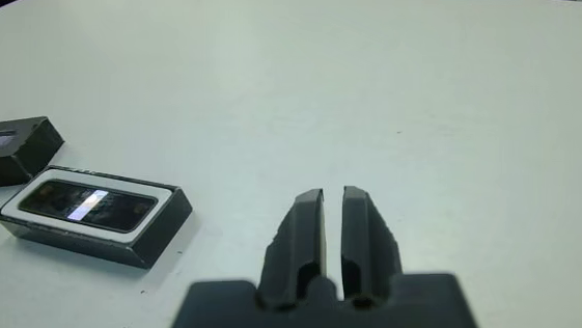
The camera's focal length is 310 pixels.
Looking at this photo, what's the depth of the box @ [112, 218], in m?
Roughly 0.179 m
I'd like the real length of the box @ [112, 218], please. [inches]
Roughly 4.3 in
